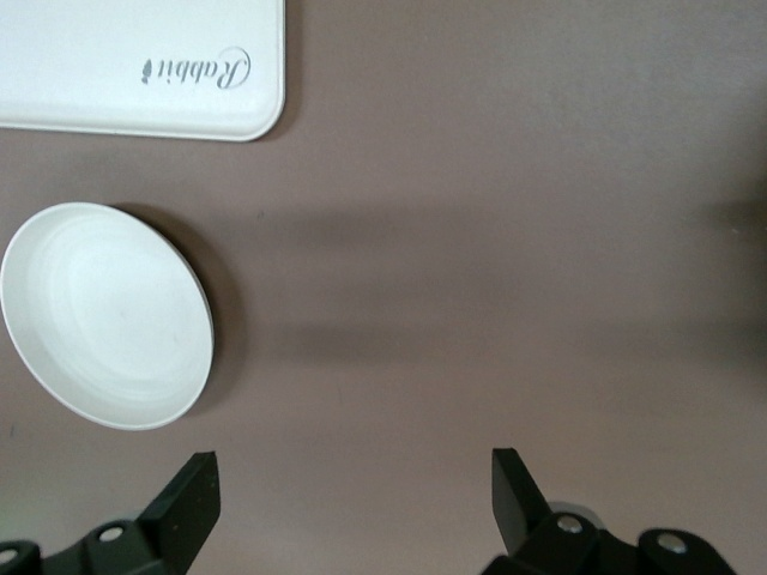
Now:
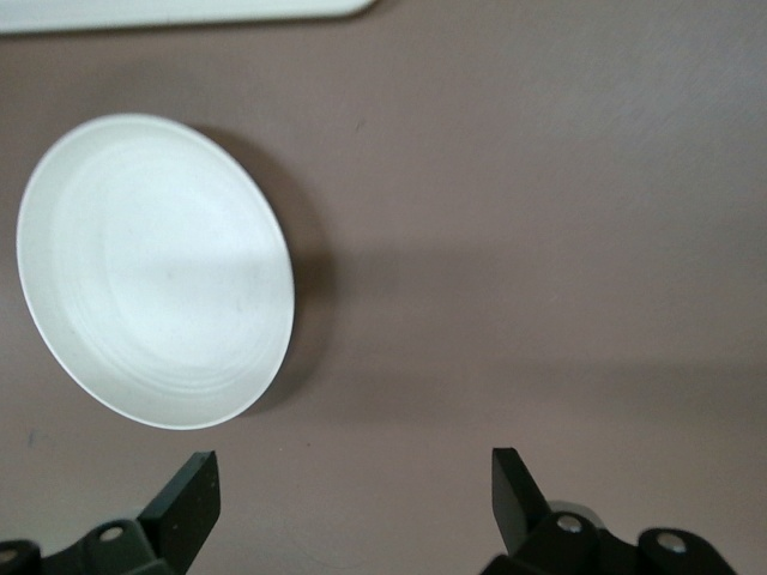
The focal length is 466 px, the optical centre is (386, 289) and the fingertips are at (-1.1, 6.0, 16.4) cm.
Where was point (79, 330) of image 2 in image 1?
[51, 350]
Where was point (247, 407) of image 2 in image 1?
[186, 411]
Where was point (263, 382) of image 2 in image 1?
[195, 393]
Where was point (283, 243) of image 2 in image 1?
[203, 293]
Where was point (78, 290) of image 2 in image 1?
[50, 320]
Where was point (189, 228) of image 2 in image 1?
[136, 278]
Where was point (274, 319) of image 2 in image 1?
[201, 349]
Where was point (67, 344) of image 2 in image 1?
[41, 361]
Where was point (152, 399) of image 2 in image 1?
[111, 405]
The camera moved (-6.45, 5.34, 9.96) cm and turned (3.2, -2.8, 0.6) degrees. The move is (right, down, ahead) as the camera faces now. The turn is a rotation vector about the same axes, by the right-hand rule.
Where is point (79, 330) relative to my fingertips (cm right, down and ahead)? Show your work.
In image 1: (51, 350)
Lens distortion: small
Without the rotation = (51, 350) rotated by (-3.2, 2.8, -0.6) degrees = (82, 378)
Shift in y = 378 - 330 = 48 px
Pixels from centre = 378 - 289 = 89 px
Depth = (focal length * move down - pixels from centre * move ahead) / shift = (466 * 5.34 - 89 * 9.96) / 48 = (2488.44 - 886.44) / 48 = 1602 / 48 = 33.4 cm
Right of the camera ≈ -22.3 cm
Down from the camera ≈ 2.9 cm
From the fingertips = (right, down, depth) - fingertips = (-22.3, 2.9, 33.4) - (-1.1, 6.0, 16.4) = (-21.2, -3.1, 17.0) cm
If I closed now, would that point be between the fingertips? no
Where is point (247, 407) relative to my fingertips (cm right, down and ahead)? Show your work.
In image 1: (186, 411)
Lens distortion: small, but the point shifts too little to triangulate reliably
Estimated depth ≈ 29.3 cm
Right of the camera = (x - centre x) * depth / focal length = (247 - 386) * 29.3 / 466 = -8.7 cm
Down from the camera = (y - centre y) * depth / focal length = (407 - 289) * 29.3 / 466 = 7.4 cm
From the fingertips = (right, down, depth) - fingertips = (-8.7, 7.4, 29.3) - (-1.1, 6.0, 16.4) = (-7.6, 1.4, 12.9) cm
If I closed now, would that point be between the fingertips? no
